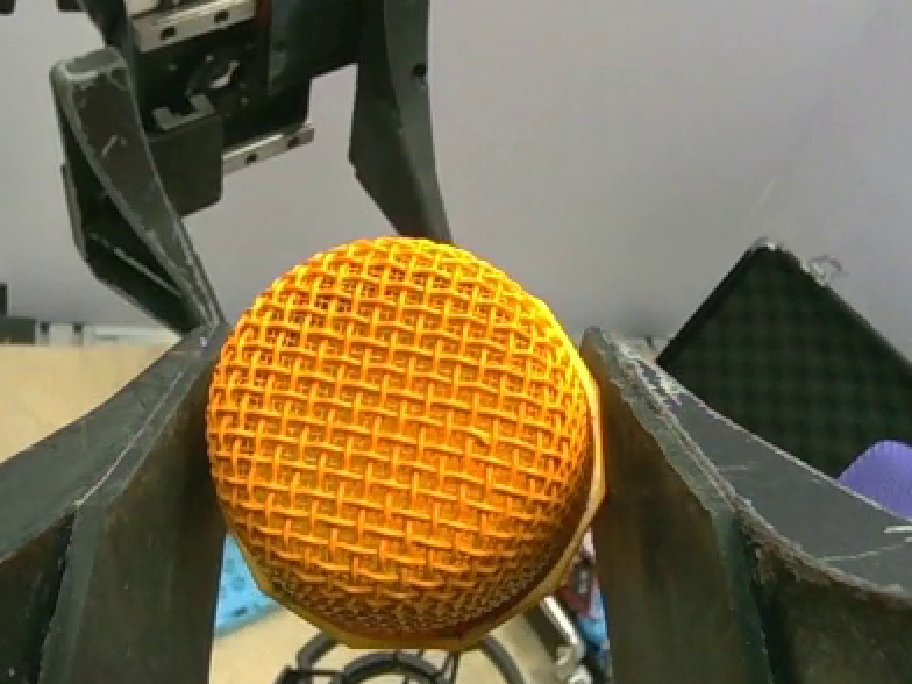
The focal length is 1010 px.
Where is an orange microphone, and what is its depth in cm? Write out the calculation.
Location: (405, 403)
Edge pixels: (405, 238), (405, 647)
Size in pixels = 647 − 238 = 409 px
Physical size ≈ 4.7 cm
Depth = focal length × physical size / size in pixels = 1010 × 4.7 / 409 = 11.6 cm
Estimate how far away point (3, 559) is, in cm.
6.5
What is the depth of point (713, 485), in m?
0.085
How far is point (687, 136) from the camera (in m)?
0.980
